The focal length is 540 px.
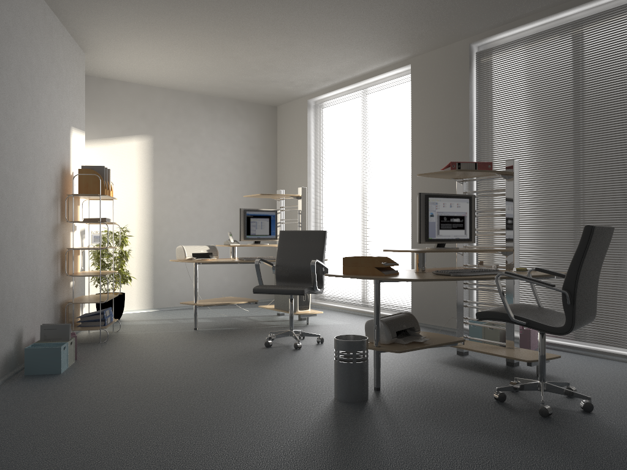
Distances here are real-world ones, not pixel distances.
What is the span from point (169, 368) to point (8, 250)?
4.63 feet

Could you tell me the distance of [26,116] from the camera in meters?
4.19

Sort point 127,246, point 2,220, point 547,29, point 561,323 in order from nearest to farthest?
1. point 561,323
2. point 2,220
3. point 547,29
4. point 127,246

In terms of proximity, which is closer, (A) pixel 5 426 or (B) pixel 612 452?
(B) pixel 612 452

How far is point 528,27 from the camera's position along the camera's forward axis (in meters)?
5.06

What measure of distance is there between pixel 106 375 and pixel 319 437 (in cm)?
192

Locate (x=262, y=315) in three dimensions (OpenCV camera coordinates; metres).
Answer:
(-0.64, 1.00, 6.78)

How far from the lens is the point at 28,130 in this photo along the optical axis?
423 centimetres

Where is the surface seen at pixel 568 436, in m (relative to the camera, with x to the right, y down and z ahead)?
(1.26, 0.99, 2.68)

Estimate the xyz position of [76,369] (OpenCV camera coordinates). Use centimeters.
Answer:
(-176, 100, 404)

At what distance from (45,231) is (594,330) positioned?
15.4 feet

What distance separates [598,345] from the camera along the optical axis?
4.57 metres

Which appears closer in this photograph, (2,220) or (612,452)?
(612,452)

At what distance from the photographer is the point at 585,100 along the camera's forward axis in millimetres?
4594

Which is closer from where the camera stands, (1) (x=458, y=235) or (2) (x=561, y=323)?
(2) (x=561, y=323)

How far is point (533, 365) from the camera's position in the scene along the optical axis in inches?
148

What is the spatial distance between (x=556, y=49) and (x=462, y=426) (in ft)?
11.7

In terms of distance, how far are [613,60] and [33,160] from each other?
15.6 feet

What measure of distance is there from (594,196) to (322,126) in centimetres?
397

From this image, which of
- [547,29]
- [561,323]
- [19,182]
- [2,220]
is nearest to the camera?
[561,323]

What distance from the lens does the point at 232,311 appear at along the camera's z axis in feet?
23.3

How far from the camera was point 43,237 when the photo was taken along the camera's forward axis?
4583 mm

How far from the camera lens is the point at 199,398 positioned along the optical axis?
3305 mm
